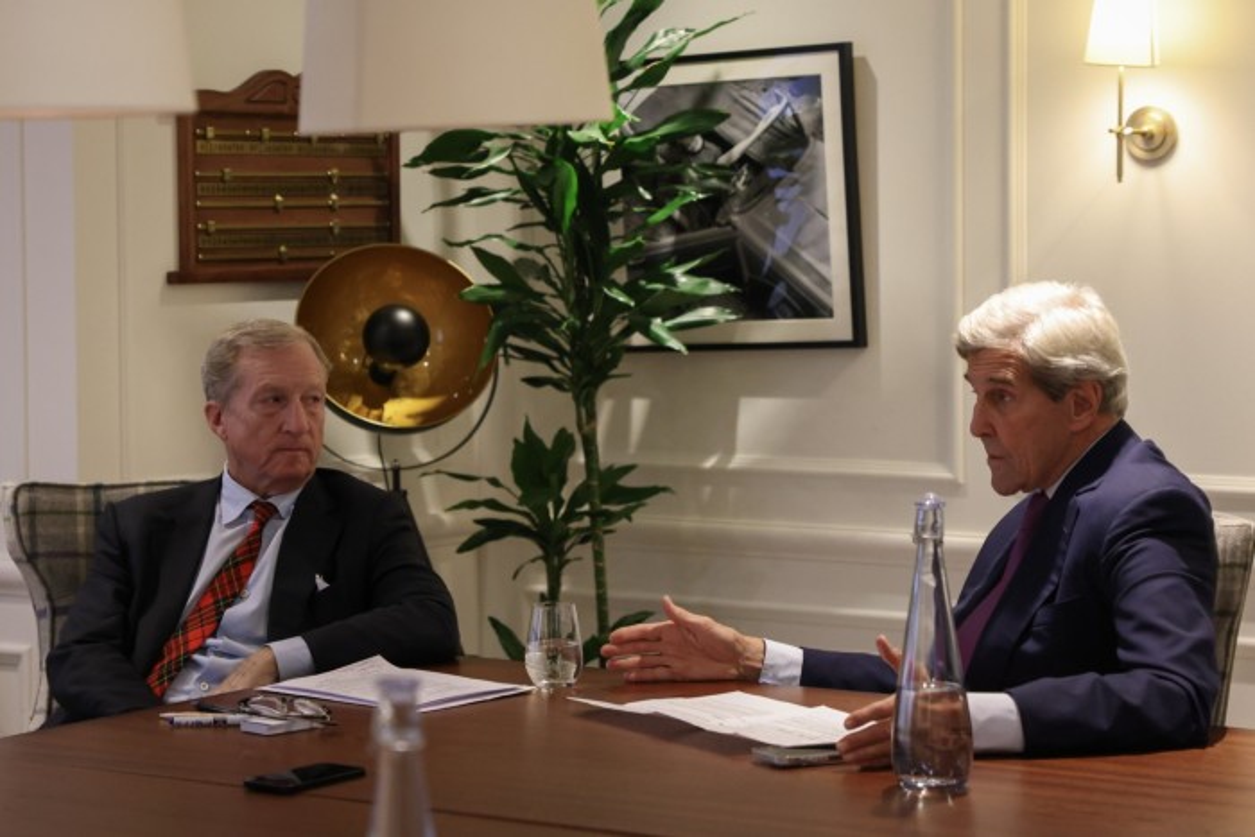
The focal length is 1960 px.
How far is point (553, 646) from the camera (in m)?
2.893
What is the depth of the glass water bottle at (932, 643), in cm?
220.1
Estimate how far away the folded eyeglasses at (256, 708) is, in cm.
273.4
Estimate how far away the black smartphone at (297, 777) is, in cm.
234.2
